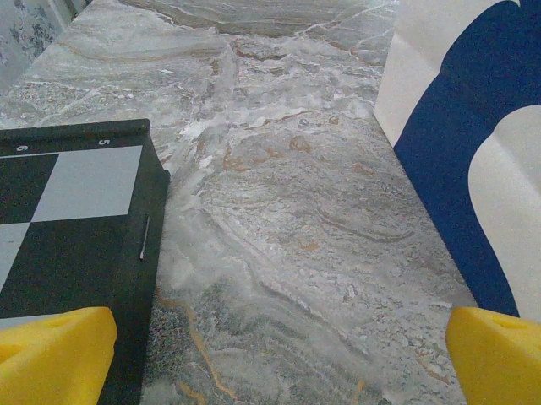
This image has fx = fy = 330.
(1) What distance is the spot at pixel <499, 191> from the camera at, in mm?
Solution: 133
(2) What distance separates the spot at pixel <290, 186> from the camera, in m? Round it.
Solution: 0.20
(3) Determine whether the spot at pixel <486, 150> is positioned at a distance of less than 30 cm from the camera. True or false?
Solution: true
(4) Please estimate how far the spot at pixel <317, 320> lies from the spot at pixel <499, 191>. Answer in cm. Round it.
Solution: 9
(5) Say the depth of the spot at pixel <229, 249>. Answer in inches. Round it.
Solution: 7
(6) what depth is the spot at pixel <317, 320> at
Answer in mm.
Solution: 148
